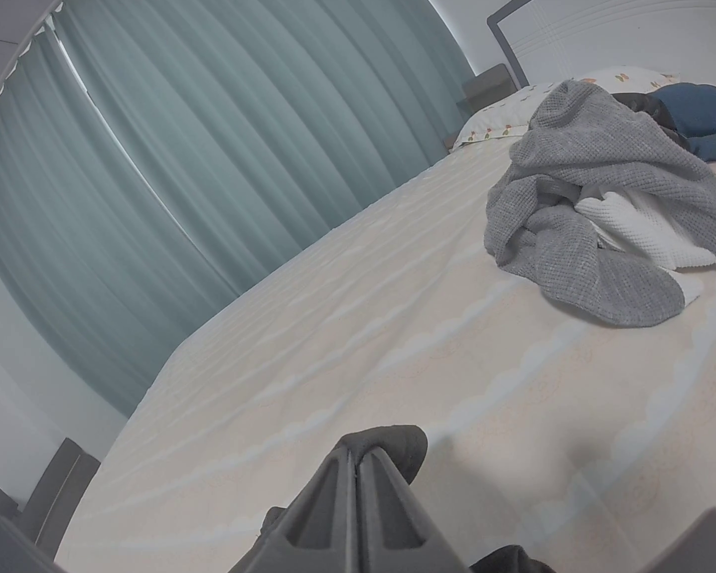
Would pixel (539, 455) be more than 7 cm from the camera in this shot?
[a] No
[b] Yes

[b] Yes

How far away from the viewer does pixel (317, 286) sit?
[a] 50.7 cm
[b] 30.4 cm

[a] 50.7 cm

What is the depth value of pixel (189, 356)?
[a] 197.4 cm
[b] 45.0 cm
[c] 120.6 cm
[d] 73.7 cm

[d] 73.7 cm

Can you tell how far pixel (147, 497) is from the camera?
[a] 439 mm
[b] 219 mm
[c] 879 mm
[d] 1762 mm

[b] 219 mm

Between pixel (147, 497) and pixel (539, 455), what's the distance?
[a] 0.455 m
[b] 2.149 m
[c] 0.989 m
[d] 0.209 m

[a] 0.455 m

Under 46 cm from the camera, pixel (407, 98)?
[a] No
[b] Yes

[a] No

